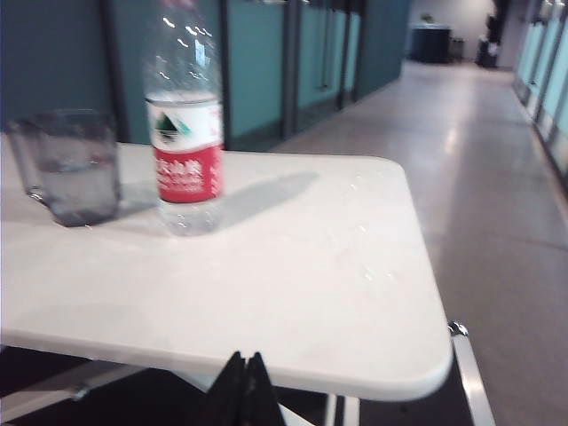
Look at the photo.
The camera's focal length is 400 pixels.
Which is nearest the camera out of the surface at column 115, row 397 and the surface at column 106, row 28? the surface at column 115, row 397
Which of the surface at column 143, row 159 and the surface at column 28, row 97 is at the front, depth-wise? the surface at column 143, row 159
Find the depth of the surface at column 335, row 221. Use cm. 43.5 centimeters
What depth does the camera see the surface at column 14, row 221 at in cm? 41.4 centimeters
how far is it the surface at column 28, row 97 to the surface at column 106, row 28
Use cm. 53.3 centimeters
What distance separates the surface at column 11, row 130 from the surface at column 14, row 221 in cm? 9.2 centimeters
What's the 3D distance the surface at column 335, row 221 to the surface at column 115, row 397 in cm? 31.1 centimeters
